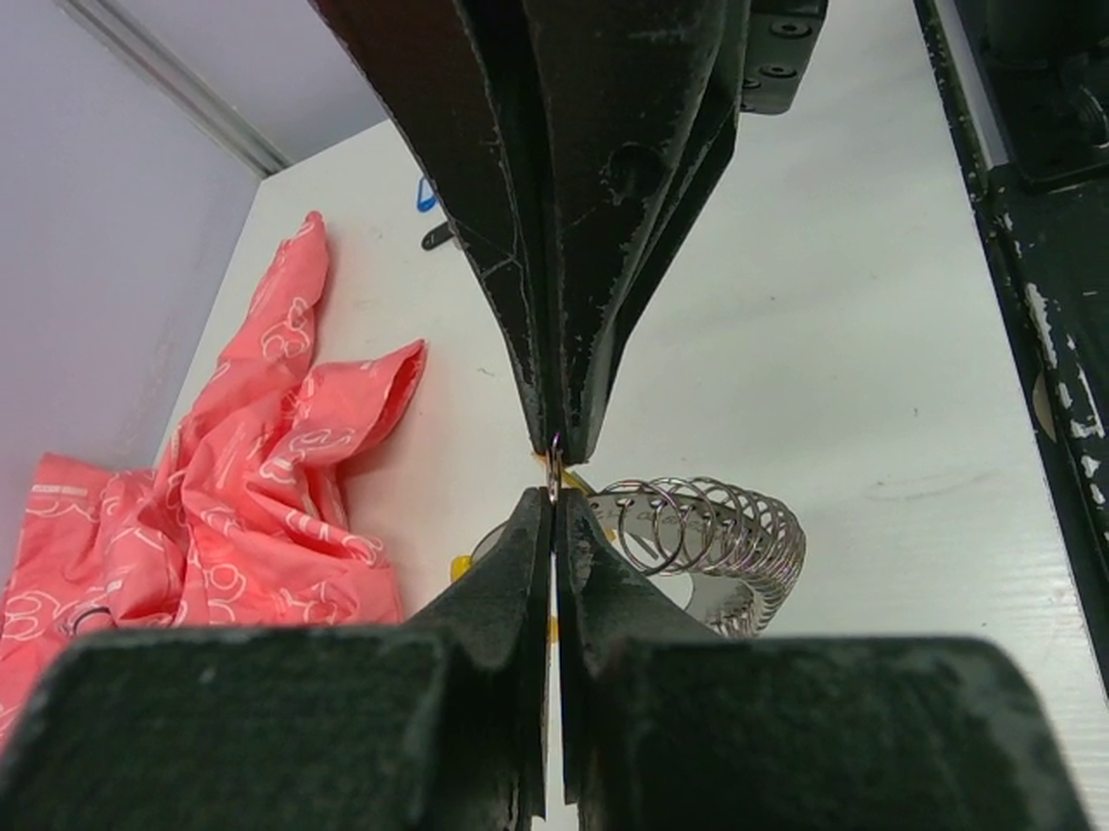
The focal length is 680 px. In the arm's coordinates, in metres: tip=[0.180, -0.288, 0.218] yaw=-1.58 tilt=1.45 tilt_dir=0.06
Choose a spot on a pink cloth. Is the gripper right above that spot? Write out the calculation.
Pink cloth: pixel (229, 535)
Going straight down, the gripper lands at: (788, 663)
Error right in the image ≈ -0.308 m
Error up in the image ≈ 0.093 m
Image right, in the arm's axes = (cos(yaw), sin(yaw)) = (cos(-1.58), sin(-1.58)) = (-0.009, -1.000)
Image up, in the arm's axes = (-sin(yaw), cos(yaw)) = (1.000, -0.009)
Move = error right * image right + error up * image up = -0.308 * (-0.009, -1.000) + 0.093 * (1.000, -0.009) = (0.096, 0.307) m
Target = tip + move = (0.180, -0.288) + (0.096, 0.307) = (0.276, 0.019) m
Length of the move = sqrt(0.096^2 + 0.307^2) = 0.322 m
Lined up (within 0.02 m)? 0.322 >= 0.02, so no
